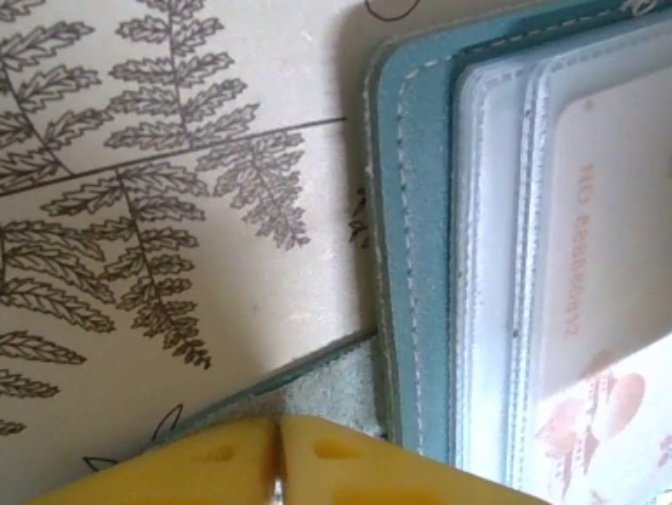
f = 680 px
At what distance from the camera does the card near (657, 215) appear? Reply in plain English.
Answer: About 10.2 centimeters from the camera.
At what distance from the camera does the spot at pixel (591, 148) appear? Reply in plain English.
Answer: About 8.8 centimeters from the camera.
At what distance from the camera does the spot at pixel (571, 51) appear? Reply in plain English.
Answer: About 8.1 centimeters from the camera.
